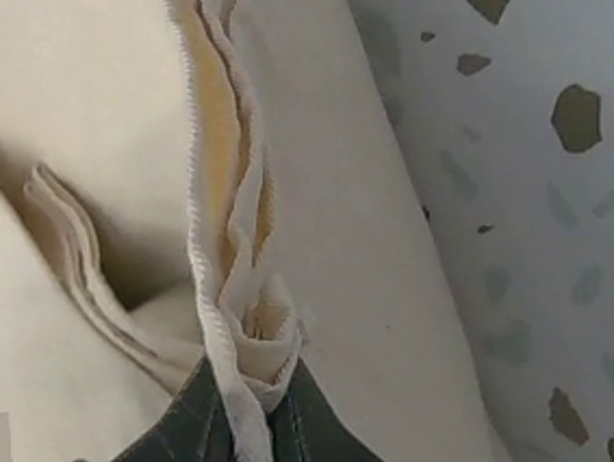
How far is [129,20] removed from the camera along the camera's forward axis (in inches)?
13.04

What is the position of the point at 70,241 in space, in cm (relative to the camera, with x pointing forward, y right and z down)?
(41.7, -11.7, 0.5)

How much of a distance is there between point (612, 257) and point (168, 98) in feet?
0.597

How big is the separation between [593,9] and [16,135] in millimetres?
319

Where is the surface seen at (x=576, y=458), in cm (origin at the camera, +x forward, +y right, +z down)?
(27.7, 8.7, 7.4)

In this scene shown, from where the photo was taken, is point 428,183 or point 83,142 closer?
point 428,183

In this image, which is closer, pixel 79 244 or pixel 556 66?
pixel 556 66

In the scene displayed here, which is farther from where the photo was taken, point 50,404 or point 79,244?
point 50,404

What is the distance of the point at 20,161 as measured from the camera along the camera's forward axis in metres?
0.452

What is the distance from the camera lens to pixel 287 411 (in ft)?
0.369

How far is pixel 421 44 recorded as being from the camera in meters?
0.249

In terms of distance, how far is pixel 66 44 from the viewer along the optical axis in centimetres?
37.3

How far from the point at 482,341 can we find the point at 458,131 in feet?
0.239

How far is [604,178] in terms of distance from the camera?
0.750ft

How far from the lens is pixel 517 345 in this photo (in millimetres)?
273

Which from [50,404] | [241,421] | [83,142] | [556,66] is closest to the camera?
[241,421]

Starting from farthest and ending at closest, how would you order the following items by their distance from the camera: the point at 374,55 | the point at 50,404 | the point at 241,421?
the point at 50,404, the point at 374,55, the point at 241,421

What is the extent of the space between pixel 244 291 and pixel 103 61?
0.247 m

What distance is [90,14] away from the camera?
350mm

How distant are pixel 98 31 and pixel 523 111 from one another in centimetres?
19.0

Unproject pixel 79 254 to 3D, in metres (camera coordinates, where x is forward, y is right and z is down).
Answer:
(0.413, -0.112, 0.012)

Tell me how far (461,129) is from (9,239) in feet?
0.960

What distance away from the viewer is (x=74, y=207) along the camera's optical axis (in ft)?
1.359
